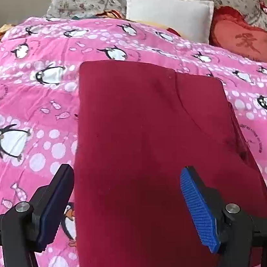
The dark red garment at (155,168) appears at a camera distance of 0.160 m.
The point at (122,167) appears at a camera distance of 0.158 m.
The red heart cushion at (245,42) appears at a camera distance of 0.733 m.
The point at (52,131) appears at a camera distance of 0.234 m.
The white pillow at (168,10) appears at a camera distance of 0.712 m.
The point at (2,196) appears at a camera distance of 0.164 m.
